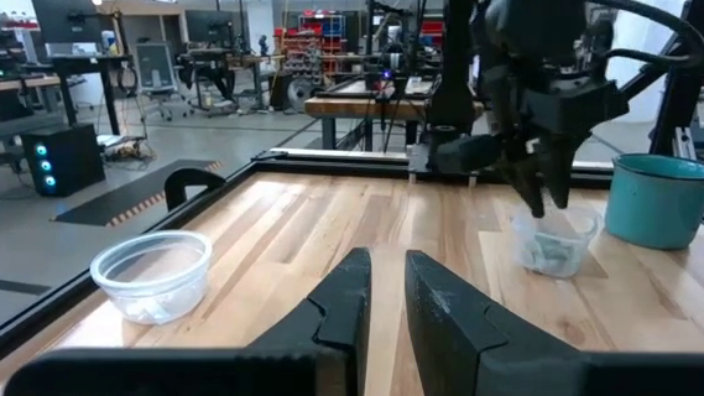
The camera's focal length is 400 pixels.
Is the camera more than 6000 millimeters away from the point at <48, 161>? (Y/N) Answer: N
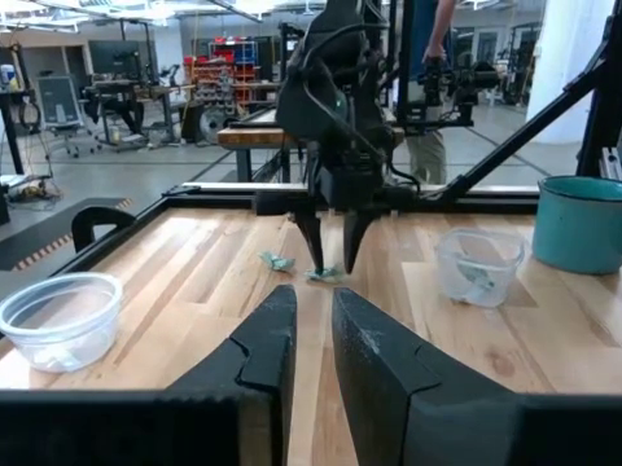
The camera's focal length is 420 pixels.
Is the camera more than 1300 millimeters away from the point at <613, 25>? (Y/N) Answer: N
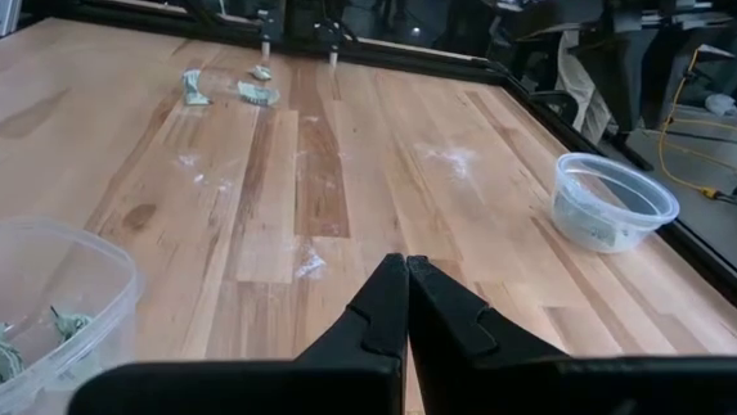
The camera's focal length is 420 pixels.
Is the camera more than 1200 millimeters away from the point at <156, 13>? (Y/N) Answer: N
